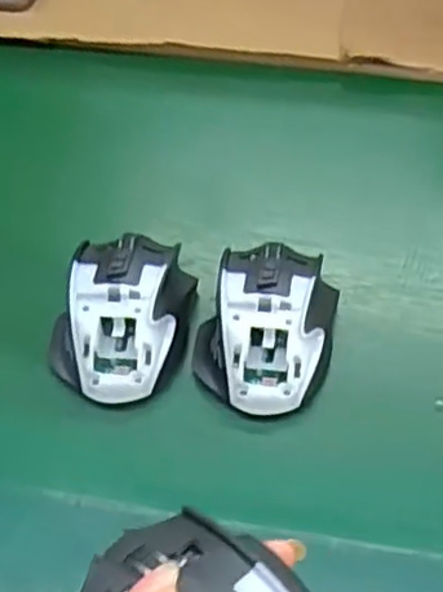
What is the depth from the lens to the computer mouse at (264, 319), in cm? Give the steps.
Edge pixels: (264, 242), (264, 418)
Real size across the view: about 9.9 cm
Apparent size = 418 - 242 = 176 px
Focal length: about 790 px
Distance from the camera = focal length * real size / apparent size = 790 * 9.9 / 176 = 44.4 cm
